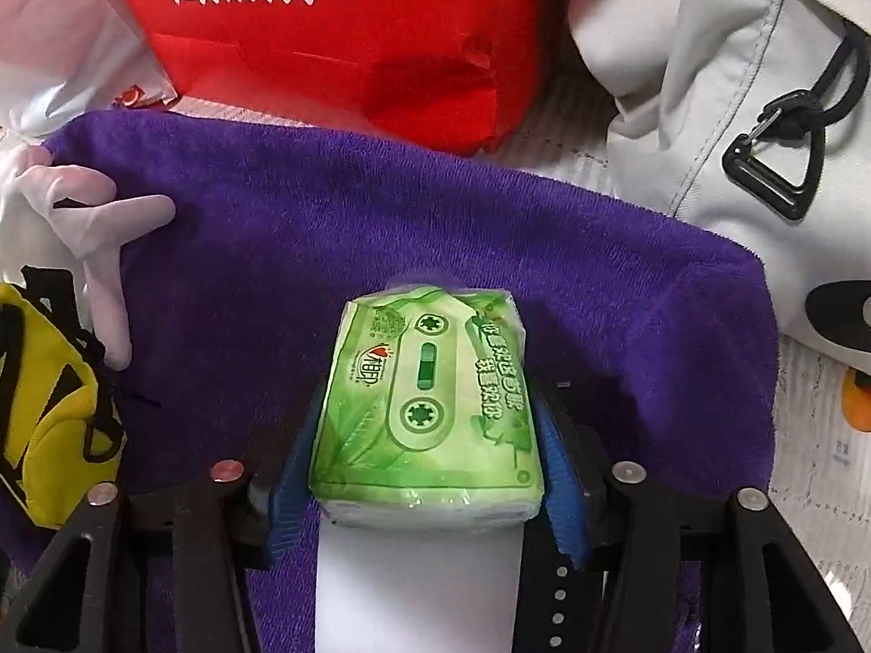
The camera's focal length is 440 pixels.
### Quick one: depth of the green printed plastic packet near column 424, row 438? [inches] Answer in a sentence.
Looking through the camera, the green printed plastic packet near column 424, row 438 is about 4 inches away.

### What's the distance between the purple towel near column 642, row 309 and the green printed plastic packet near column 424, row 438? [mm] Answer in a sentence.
The direct distance between the purple towel near column 642, row 309 and the green printed plastic packet near column 424, row 438 works out to 84 millimeters.

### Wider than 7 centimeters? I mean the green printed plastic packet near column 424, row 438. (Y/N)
N

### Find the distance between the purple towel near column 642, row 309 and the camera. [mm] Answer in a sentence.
The purple towel near column 642, row 309 sits 132 millimeters from the camera.

